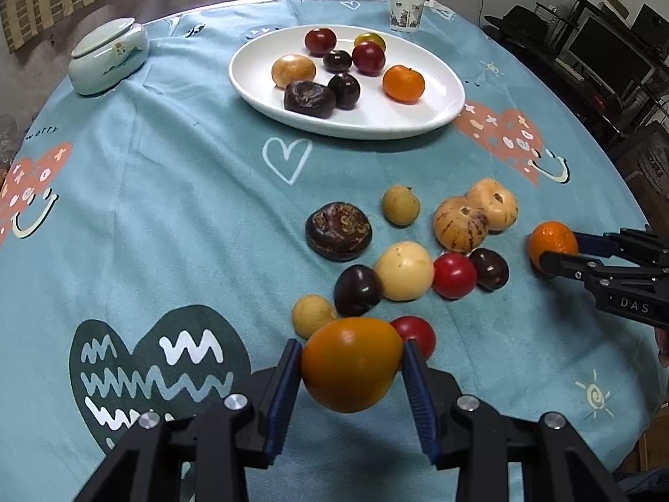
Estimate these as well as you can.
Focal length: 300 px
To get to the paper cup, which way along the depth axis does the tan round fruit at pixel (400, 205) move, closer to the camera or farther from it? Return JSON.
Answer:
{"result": "farther"}
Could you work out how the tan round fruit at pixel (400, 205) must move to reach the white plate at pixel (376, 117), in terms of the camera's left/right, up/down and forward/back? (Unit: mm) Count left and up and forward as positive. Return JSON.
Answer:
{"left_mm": 10, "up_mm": 102, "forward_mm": 58}
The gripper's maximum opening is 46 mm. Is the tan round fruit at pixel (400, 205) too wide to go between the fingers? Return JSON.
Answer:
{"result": false}
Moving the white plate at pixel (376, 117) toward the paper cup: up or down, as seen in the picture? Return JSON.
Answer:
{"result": "up"}
